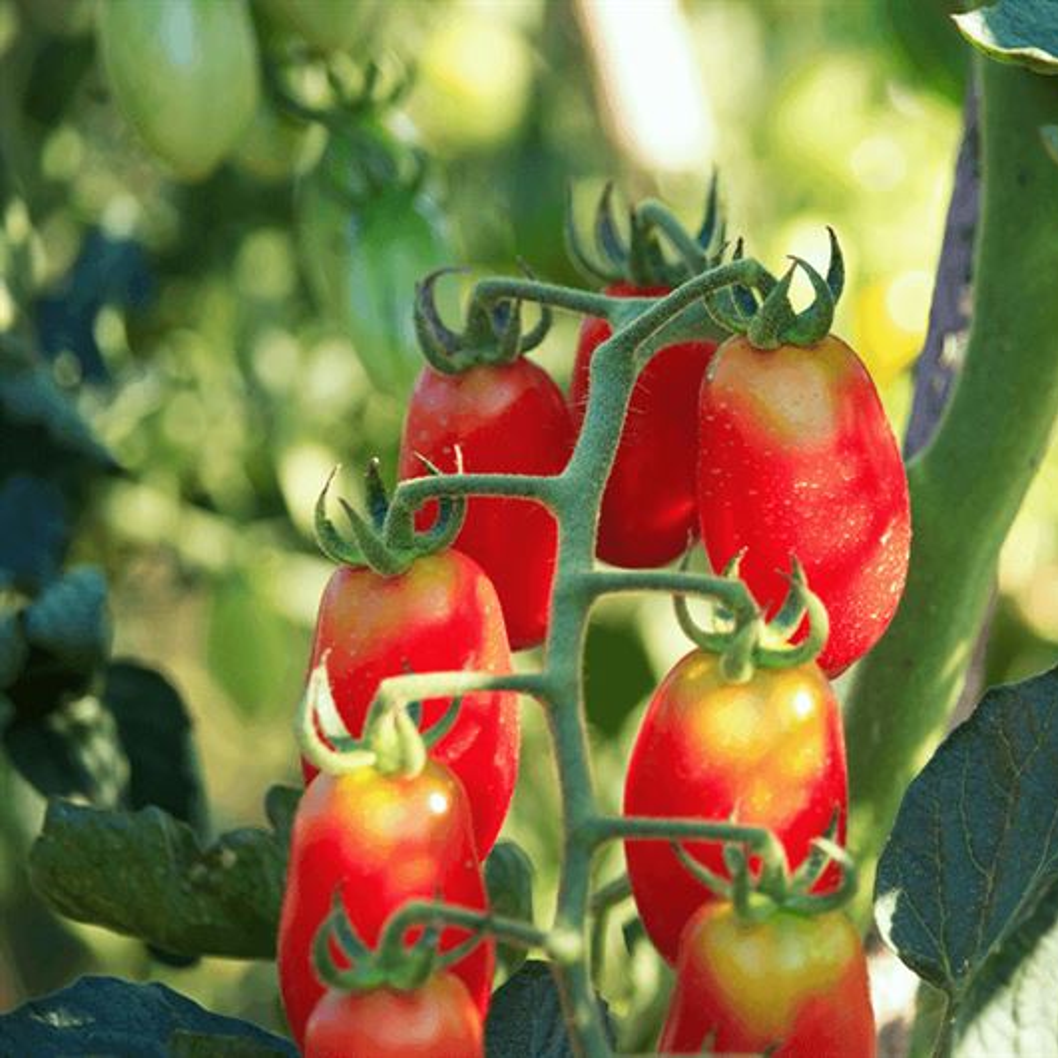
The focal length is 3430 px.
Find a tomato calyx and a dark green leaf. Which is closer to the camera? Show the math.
Tomato calyx: pixel (778, 877), depth: about 44.7 cm
Dark green leaf: pixel (1043, 786), depth: about 49.8 cm
Compare the depths: 44.7 < 49.8
Closer to the camera: tomato calyx
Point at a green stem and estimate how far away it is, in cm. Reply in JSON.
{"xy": [979, 443], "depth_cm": 56.7}
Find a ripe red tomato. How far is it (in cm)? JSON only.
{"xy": [805, 485], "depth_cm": 49.8}
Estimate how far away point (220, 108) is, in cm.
71.0
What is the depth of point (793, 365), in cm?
49.8
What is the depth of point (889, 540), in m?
0.512
